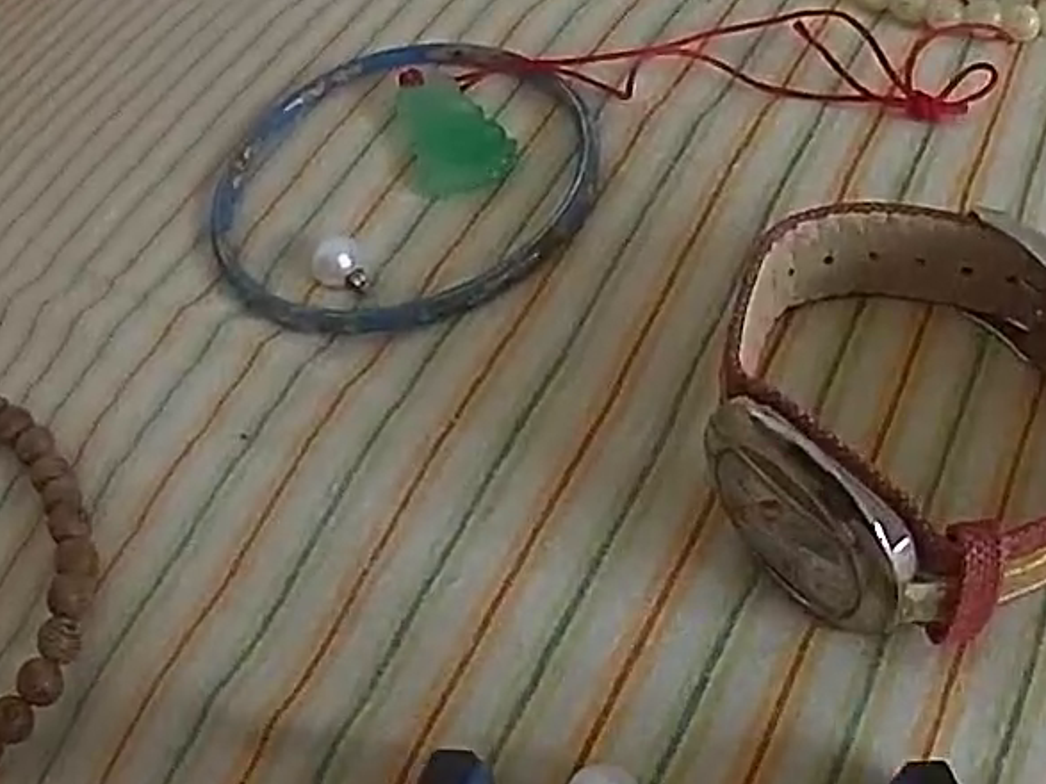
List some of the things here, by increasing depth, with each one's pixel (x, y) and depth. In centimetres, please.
pearl earring: [337, 262]; 16.9 cm
green jade pendant: [455, 148]; 18.4 cm

